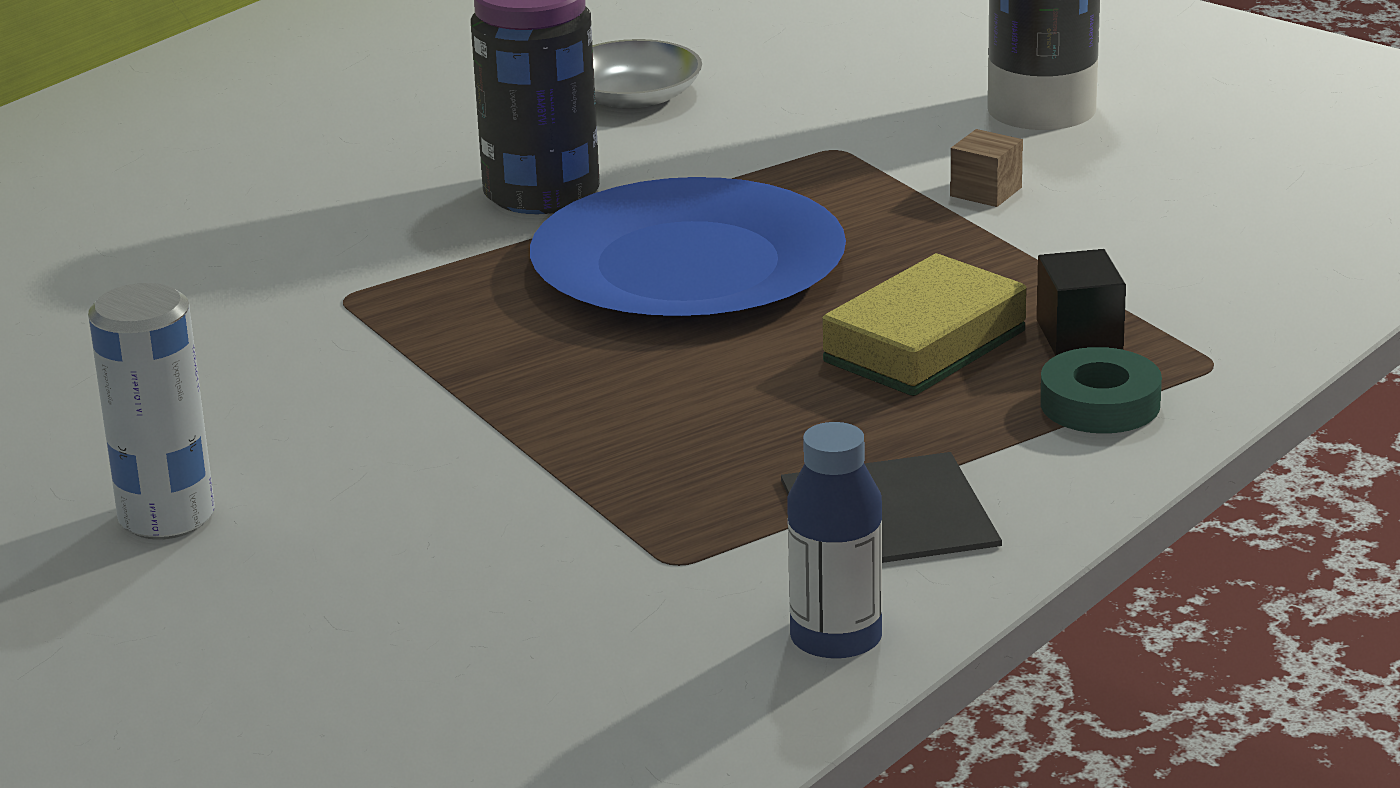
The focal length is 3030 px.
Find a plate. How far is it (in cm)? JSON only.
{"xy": [687, 246], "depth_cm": 193.7}
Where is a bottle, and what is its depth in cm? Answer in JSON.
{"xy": [835, 546], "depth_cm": 149.5}
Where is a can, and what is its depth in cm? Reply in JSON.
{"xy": [152, 410], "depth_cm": 160.7}
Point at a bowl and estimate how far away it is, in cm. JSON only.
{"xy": [642, 72], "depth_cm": 219.2}
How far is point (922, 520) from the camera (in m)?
1.633
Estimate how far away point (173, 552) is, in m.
1.637
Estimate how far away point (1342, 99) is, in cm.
212.2
